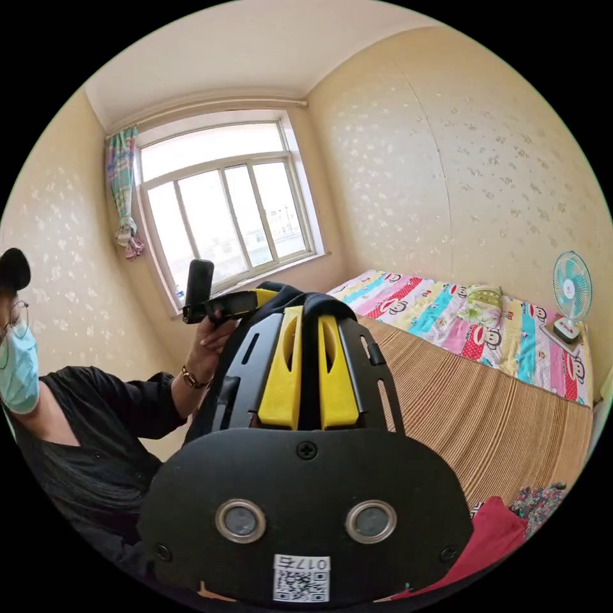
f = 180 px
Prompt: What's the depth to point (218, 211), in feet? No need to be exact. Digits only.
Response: 6

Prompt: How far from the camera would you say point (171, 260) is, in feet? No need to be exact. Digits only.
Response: 5

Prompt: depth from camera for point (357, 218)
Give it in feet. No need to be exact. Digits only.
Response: 7

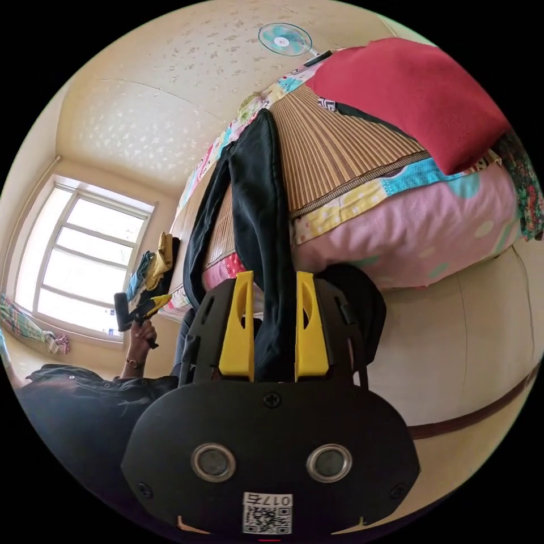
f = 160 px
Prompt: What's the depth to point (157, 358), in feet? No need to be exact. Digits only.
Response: 5

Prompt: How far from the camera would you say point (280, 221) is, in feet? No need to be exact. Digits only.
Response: 1

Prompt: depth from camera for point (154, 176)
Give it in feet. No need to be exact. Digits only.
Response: 6

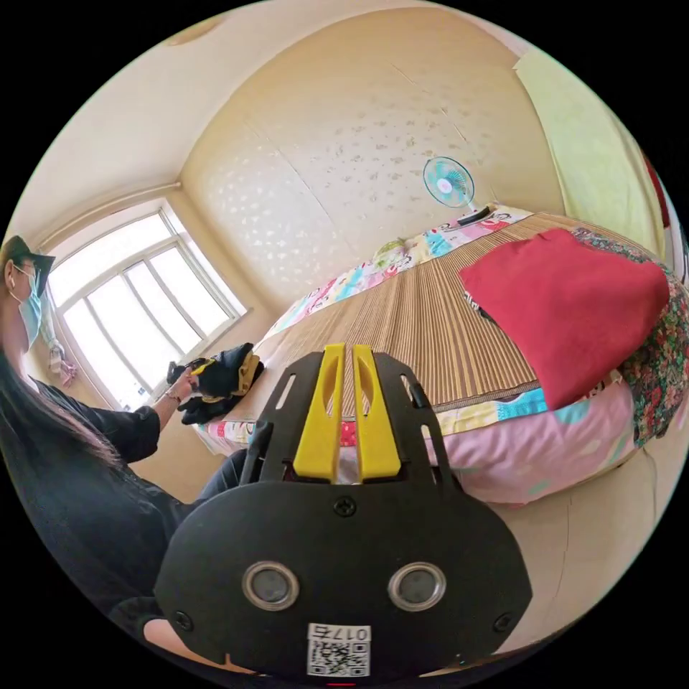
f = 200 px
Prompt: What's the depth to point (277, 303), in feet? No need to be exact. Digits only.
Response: 9

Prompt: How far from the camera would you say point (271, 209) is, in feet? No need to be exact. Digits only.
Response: 6

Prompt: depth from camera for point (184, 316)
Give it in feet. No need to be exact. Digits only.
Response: 6

